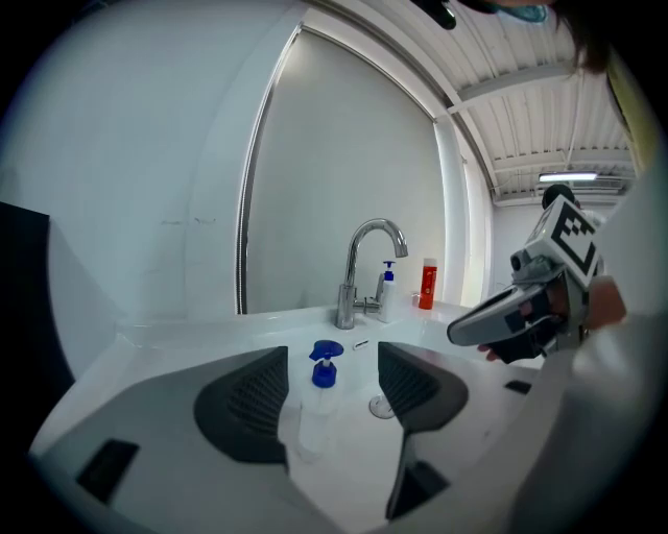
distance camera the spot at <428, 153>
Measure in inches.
Estimated at 42.9 in.
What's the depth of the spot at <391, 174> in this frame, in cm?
Roughly 78.3 cm from the viewpoint.
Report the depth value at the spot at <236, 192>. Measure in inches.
10.7 in.
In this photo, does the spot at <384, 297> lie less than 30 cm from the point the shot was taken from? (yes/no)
no
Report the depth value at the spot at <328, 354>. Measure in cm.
It's 16.7 cm away.
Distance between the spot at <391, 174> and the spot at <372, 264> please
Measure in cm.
Around 53.5 cm, point to point.
